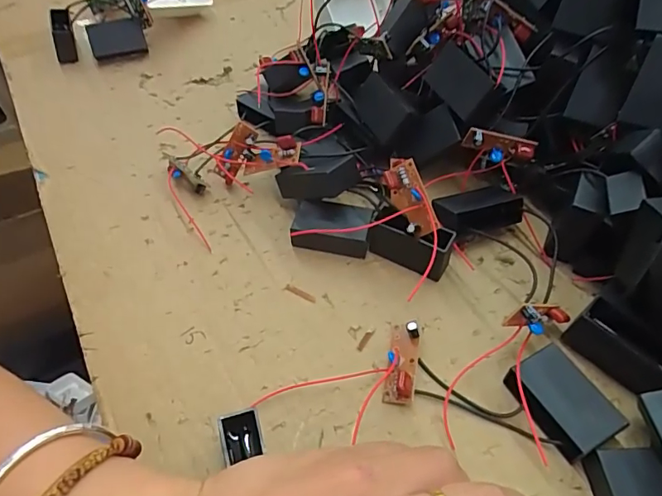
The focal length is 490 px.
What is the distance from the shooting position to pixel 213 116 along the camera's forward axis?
399 mm

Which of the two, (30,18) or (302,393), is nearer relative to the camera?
(302,393)

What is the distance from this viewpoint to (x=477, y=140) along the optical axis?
304 millimetres

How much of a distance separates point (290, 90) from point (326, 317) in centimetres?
18.8

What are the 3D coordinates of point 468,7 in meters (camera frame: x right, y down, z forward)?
(0.092, -0.162, 0.329)

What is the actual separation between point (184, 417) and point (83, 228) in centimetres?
15.7

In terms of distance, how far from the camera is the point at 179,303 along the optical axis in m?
0.286

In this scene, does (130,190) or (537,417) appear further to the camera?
(130,190)

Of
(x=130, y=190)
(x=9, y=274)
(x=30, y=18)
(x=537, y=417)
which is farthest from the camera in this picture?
(x=9, y=274)

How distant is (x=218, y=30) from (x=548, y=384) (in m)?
0.449

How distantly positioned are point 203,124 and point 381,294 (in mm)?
212

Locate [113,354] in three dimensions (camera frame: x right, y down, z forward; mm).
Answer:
(-119, 58, 266)

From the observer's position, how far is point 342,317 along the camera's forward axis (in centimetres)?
28.0

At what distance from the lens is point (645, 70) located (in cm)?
26.7

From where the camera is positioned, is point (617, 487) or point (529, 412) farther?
point (529, 412)

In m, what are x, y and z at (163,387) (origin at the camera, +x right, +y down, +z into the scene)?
(-0.088, 0.073, 0.253)

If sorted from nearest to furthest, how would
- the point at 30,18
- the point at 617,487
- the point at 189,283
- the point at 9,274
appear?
the point at 617,487 < the point at 189,283 < the point at 30,18 < the point at 9,274

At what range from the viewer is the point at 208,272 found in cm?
30.0

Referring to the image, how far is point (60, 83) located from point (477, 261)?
0.398 metres

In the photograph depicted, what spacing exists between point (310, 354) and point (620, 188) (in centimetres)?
18.6

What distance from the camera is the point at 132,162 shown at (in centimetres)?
36.4

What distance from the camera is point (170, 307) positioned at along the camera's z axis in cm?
28.4

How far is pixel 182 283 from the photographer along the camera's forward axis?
29.5 centimetres
